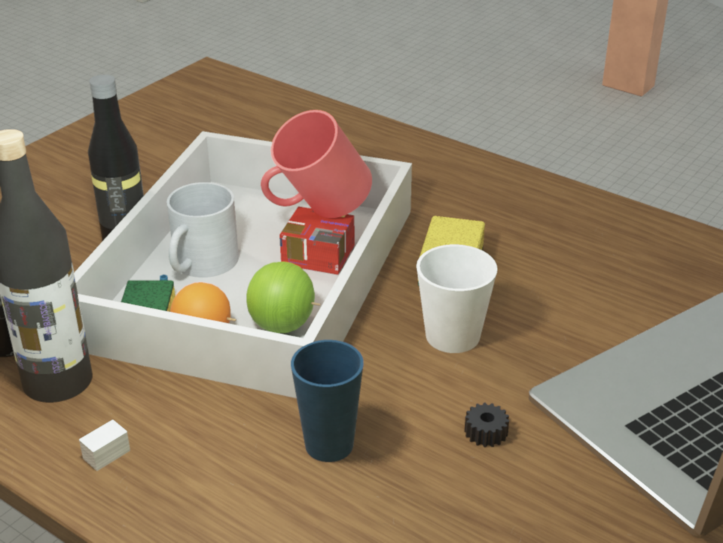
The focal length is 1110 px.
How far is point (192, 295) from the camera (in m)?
1.233
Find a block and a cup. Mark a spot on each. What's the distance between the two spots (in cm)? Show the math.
Block: pixel (105, 445), depth ≈ 110.5 cm
Cup: pixel (455, 308), depth ≈ 121.3 cm
Gap across the image ≈ 38.1 cm
Depth gap = 121.3 - 110.5 = 10.8 cm
Straight-line distance = sqrt(gap across the image^2 + depth gap^2) = sqrt(38.1^2 + 10.8^2) = 39.6 cm
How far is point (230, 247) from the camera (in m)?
1.375
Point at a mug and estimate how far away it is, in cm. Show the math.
Pixel: (202, 234)
Edge pixels: (170, 230), (236, 229)
Size in pixels = sqrt((236 - 170)^2 + (230 - 229)^2) = 66 px
Real size ≈ 8.4 cm
Depth = focal length * real size / size in pixels = 1110 * 8.4 / 66 = 141.3 cm
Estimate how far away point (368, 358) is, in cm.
125.4
